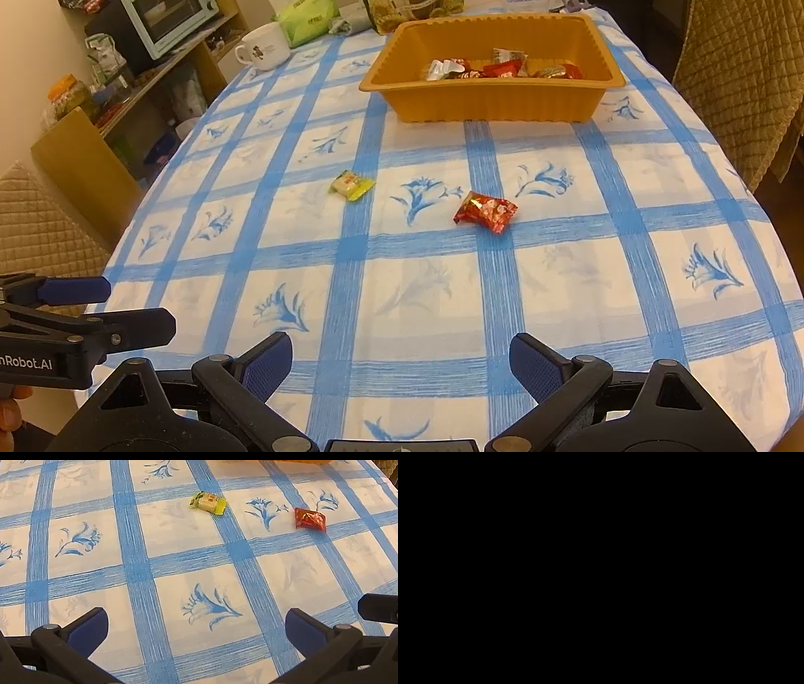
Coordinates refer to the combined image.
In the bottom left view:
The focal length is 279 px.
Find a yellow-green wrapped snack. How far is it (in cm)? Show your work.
Position in the image: (208, 502)
Endpoints: (192, 498), (225, 508)
Apparent size = sqrt((225 - 192)**2 + (508 - 498)**2) = 34 px
Actual size ~ 4.6 cm
Depth = focal length * actual size / apparent size = 279 * 4.6 / 34 = 37.7 cm
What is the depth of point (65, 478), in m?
0.382
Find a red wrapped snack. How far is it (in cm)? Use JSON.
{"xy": [310, 519], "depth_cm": 34.7}
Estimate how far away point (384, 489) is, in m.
0.448
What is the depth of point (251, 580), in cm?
30.3
